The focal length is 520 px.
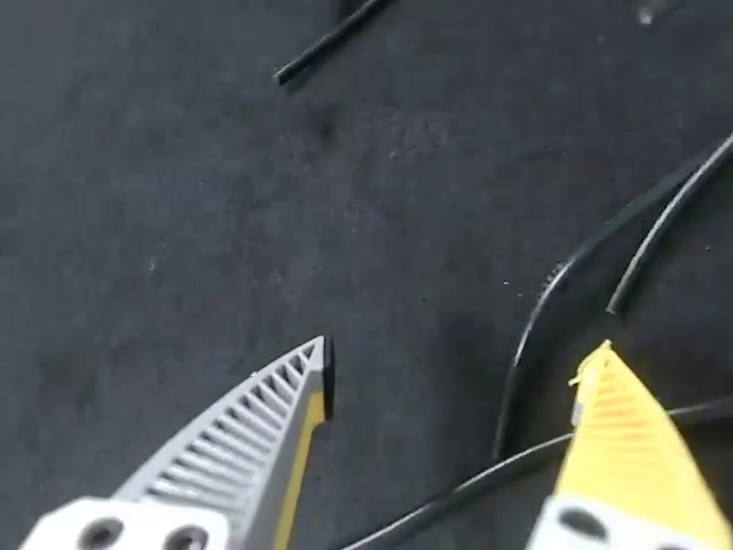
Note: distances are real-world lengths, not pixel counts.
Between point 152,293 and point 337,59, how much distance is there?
11.8 cm

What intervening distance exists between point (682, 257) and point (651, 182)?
0.02 meters

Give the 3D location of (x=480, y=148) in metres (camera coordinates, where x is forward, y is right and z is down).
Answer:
(0.175, 0.042, -0.040)

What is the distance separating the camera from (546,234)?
159 mm

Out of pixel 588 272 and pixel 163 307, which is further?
pixel 163 307

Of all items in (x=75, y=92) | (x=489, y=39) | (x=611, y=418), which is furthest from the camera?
(x=75, y=92)

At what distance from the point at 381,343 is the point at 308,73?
0.372 ft

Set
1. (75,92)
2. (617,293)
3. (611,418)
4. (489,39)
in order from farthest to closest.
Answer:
(75,92)
(489,39)
(617,293)
(611,418)

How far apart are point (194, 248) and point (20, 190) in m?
0.10

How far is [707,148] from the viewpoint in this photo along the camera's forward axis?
0.15 meters

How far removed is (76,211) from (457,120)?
16.9 cm

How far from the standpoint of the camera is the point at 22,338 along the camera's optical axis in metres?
0.23

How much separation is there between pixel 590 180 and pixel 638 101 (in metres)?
0.03

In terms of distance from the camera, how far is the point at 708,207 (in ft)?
0.47

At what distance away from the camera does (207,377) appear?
0.624 ft

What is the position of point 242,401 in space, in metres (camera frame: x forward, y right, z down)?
(0.105, -0.022, 0.027)

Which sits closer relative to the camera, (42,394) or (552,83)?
(552,83)

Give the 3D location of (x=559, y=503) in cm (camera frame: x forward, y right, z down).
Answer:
(7.9, 3.1, 3.5)

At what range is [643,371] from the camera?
0.459ft

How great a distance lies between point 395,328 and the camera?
169mm

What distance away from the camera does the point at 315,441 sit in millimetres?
167

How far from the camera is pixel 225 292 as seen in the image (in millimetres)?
197

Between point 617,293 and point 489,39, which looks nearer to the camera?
point 617,293
